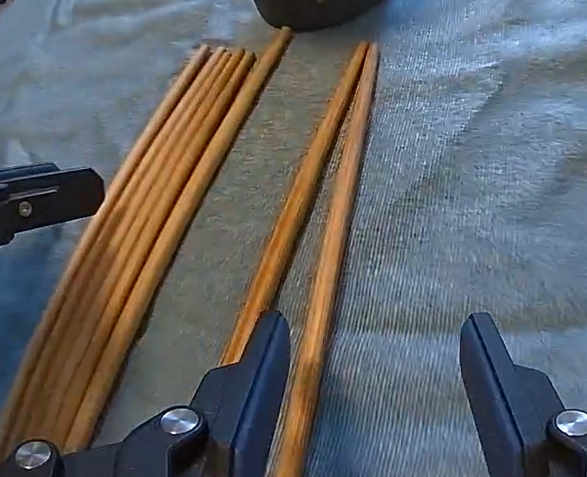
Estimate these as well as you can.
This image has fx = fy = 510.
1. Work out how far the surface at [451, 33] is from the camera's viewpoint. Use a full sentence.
Looking through the camera, the surface at [451, 33] is about 0.202 meters away.
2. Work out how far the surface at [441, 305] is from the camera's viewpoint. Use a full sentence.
Looking through the camera, the surface at [441, 305] is about 0.148 meters away.
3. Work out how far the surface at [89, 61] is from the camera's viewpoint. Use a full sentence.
Looking through the camera, the surface at [89, 61] is about 0.290 meters away.
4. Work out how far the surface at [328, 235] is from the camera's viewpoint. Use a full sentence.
Looking through the camera, the surface at [328, 235] is about 0.168 meters away.
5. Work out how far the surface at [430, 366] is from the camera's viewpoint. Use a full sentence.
Looking through the camera, the surface at [430, 366] is about 0.140 meters away.
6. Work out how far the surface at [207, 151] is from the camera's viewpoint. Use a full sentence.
Looking through the camera, the surface at [207, 151] is about 0.206 meters away.
